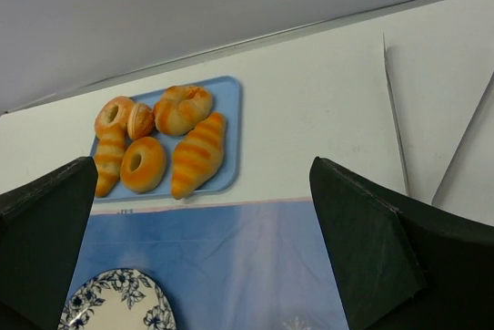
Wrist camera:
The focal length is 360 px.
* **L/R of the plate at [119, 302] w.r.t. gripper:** Left
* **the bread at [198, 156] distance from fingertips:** 38.6 centimeters
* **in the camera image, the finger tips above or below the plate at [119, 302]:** Above
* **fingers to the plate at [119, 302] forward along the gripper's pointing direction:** 4.8 centimeters
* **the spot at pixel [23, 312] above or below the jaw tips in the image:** Below
